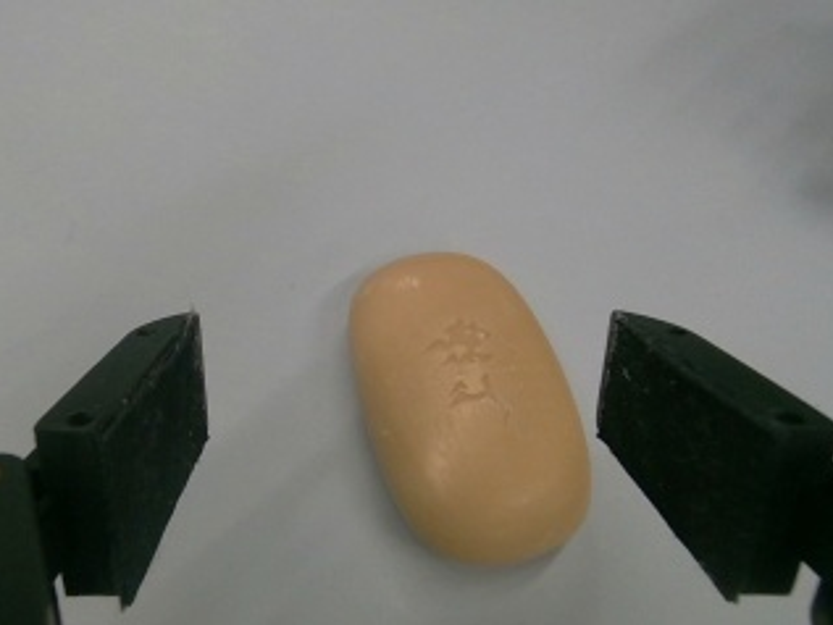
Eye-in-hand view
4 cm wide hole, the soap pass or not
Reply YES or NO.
NO
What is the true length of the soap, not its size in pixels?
8.8 cm
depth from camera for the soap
14.6 cm
